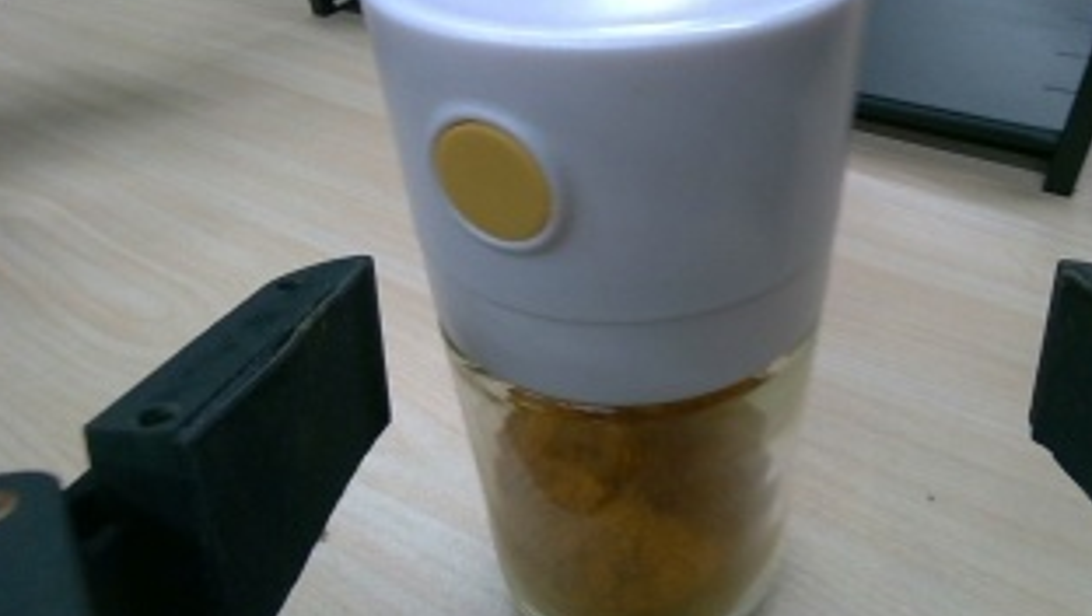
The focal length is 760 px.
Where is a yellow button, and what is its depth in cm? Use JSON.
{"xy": [488, 169], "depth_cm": 8.9}
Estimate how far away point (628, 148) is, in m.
0.084
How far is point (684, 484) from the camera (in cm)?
11.8
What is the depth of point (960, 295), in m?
0.242
